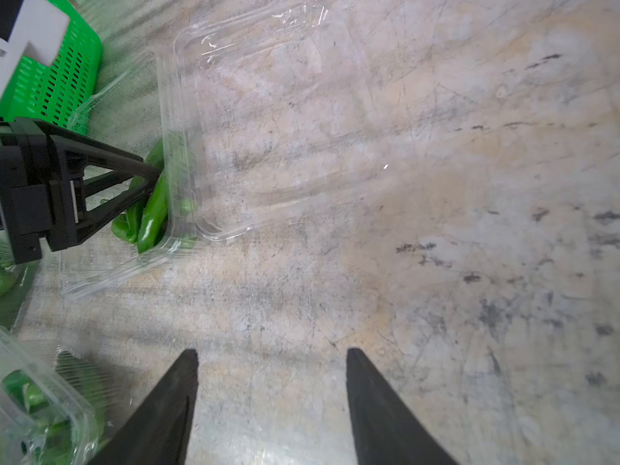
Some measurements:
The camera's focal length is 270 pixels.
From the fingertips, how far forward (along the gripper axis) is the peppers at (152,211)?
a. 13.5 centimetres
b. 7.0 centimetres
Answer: a
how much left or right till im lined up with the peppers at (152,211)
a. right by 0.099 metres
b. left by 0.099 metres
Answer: b
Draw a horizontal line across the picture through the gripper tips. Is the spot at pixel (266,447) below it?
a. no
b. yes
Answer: b
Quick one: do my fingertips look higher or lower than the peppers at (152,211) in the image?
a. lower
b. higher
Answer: a
